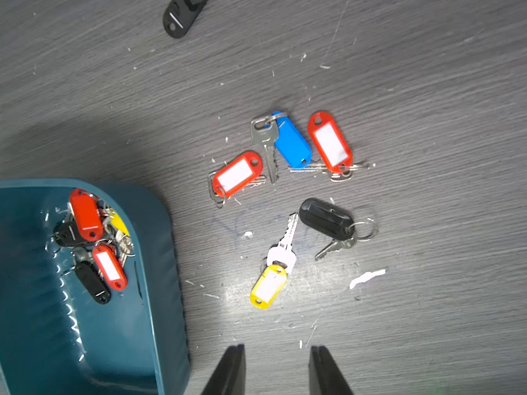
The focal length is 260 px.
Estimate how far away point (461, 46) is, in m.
0.186
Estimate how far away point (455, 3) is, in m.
0.181
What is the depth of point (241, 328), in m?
0.271
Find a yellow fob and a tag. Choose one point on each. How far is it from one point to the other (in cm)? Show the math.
Yellow fob: at (273, 278), depth ≈ 24.6 cm
Tag: at (325, 134), depth ≈ 21.1 cm
Difference in the image plane ≈ 12.4 cm
Depth difference = 24.6 - 21.1 = 3.5 cm
Total distance = √(difference in the image plane² + depth difference²) = √(12.4² + 3.5²) = 12.9 cm
